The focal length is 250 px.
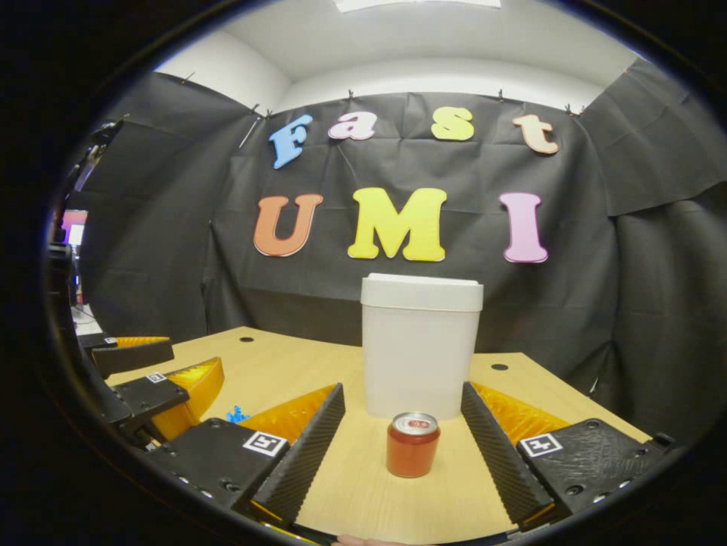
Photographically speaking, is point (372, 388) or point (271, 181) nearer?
point (372, 388)

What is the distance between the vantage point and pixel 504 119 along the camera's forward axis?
0.769 meters

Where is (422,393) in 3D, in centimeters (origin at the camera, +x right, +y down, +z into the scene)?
(9.3, 23.6, 36.0)

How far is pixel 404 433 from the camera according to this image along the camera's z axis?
21.8 centimetres

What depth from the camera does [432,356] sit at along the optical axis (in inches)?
14.07

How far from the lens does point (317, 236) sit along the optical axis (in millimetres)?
932

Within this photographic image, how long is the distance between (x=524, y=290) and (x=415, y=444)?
723mm

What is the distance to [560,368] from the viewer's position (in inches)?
24.25

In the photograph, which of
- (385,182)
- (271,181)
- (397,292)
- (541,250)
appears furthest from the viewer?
(271,181)

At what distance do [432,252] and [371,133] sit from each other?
2.265ft

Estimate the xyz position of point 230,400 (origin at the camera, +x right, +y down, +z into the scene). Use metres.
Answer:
(-0.305, 0.299, 0.391)

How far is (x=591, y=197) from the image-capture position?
0.607 meters

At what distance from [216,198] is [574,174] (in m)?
1.629

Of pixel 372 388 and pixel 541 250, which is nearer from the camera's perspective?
pixel 372 388

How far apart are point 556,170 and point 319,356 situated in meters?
1.200

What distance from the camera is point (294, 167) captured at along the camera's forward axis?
0.999 metres

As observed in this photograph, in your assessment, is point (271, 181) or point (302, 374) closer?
point (302, 374)

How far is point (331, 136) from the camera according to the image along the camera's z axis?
974 millimetres

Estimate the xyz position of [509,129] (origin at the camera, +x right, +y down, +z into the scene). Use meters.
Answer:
(0.614, -0.763, 0.759)

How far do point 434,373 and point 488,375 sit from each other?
318 mm

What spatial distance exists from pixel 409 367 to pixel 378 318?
0.106m

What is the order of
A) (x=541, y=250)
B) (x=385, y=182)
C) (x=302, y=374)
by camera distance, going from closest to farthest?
(x=302, y=374) → (x=541, y=250) → (x=385, y=182)

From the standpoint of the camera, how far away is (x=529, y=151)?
71.9 cm
